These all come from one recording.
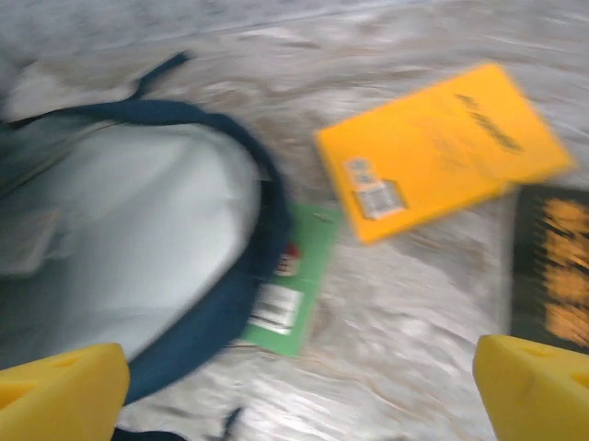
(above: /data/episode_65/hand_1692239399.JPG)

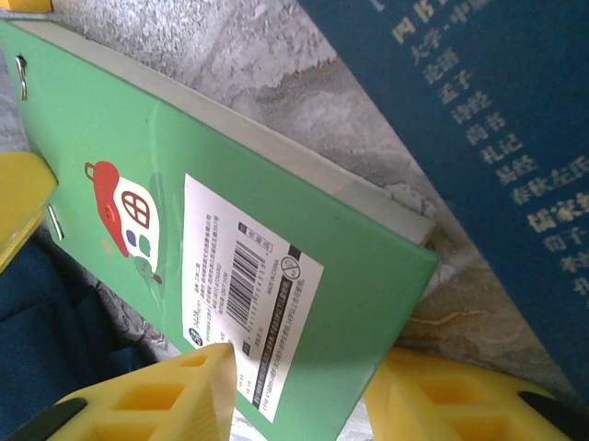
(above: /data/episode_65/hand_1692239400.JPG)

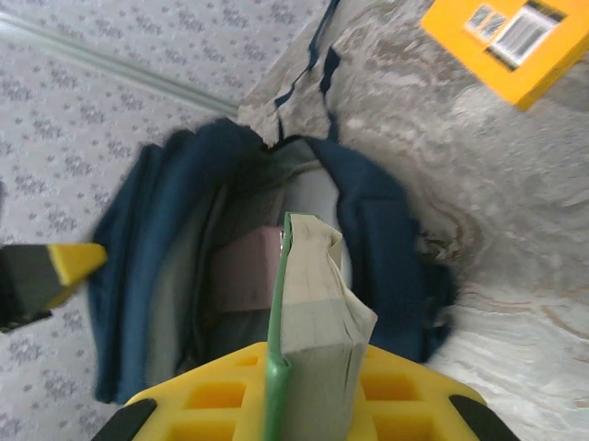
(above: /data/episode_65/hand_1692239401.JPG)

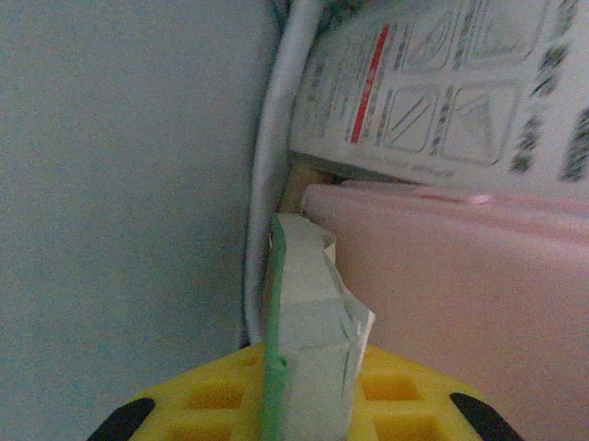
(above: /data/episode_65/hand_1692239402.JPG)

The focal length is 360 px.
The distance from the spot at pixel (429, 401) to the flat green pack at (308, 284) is 29 mm.
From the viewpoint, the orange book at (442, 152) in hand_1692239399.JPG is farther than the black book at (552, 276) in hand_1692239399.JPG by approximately 68 mm.
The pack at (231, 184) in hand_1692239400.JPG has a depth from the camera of 79 mm.
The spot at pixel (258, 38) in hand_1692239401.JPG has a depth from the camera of 678 mm.
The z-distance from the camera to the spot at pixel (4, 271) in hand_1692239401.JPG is 252 mm.
